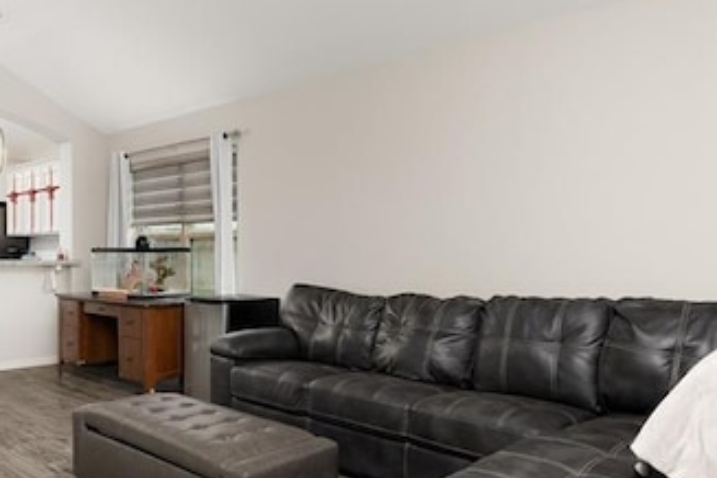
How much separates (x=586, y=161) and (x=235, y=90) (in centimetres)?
288

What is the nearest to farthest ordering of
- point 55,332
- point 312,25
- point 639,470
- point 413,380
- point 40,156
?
point 639,470 → point 413,380 → point 312,25 → point 55,332 → point 40,156

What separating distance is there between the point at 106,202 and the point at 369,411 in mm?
4624

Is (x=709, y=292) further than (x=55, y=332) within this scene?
No

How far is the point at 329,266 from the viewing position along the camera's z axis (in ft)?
14.5

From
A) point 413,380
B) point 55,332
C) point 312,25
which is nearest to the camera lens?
point 413,380

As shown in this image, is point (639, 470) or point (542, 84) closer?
point (639, 470)

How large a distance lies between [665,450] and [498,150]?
2.38 meters

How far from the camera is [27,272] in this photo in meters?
5.74

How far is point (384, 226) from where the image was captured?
13.4 feet

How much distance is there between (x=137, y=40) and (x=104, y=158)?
2.12 meters

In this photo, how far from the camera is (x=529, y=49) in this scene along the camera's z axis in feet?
11.5

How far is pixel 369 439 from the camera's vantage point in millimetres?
2884

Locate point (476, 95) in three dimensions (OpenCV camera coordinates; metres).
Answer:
(0.69, -0.85, 3.70)

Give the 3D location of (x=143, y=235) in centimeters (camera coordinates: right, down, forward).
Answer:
(-223, -3, 601)

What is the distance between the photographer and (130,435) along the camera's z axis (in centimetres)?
240

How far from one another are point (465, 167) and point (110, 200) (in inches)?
162

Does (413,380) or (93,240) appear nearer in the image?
(413,380)

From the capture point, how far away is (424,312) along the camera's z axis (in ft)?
11.2

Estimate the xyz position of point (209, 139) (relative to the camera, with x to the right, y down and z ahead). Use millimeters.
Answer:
(-1339, -874, 5270)

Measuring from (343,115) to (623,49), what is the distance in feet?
6.10

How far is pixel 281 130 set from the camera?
4745 mm

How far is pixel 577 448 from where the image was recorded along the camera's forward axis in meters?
2.08
